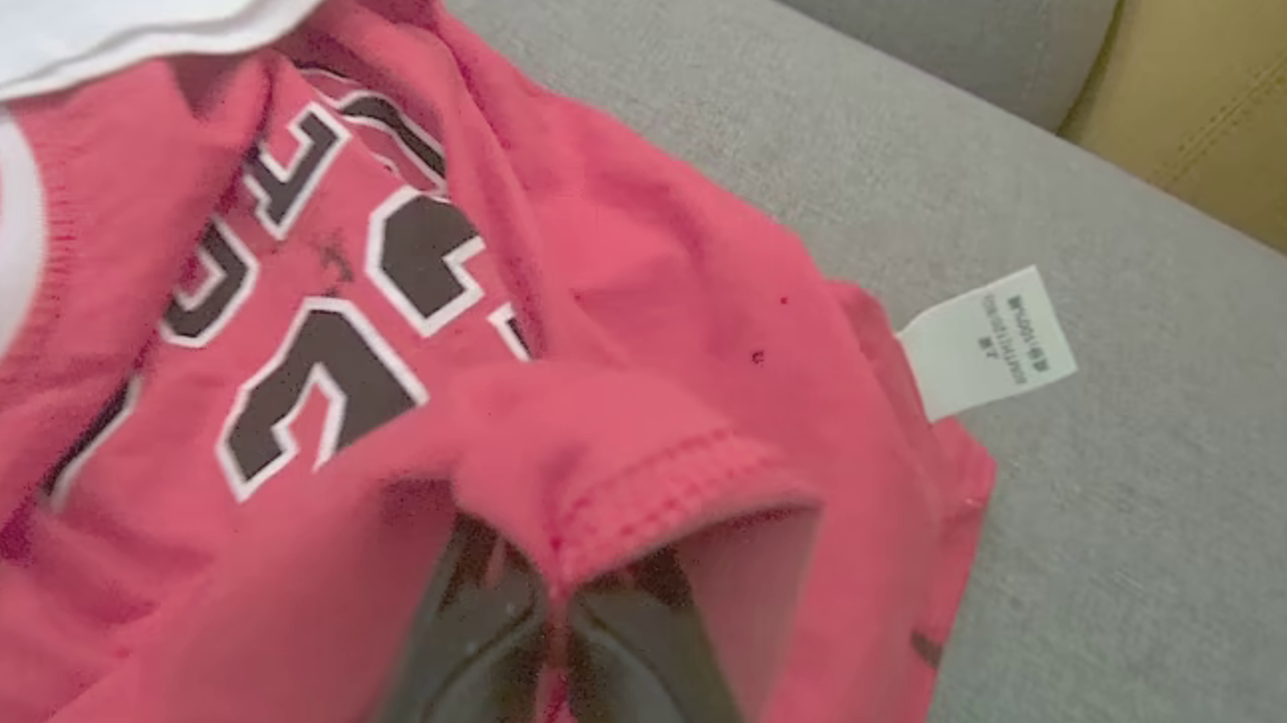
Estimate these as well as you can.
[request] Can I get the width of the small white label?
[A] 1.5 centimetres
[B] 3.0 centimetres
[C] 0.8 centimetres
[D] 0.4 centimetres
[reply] [B]
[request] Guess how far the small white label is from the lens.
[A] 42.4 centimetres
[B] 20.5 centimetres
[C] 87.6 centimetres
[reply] [B]
